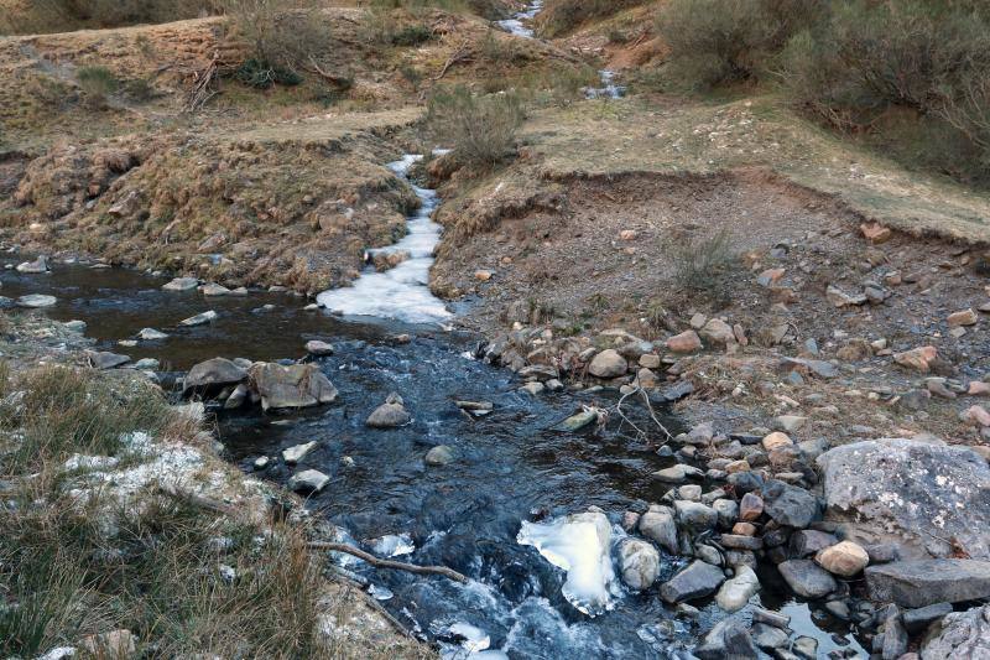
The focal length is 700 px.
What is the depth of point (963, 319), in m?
6.164
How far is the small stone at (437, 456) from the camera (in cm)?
490.4
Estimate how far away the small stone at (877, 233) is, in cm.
735.2
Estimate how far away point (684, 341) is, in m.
6.680
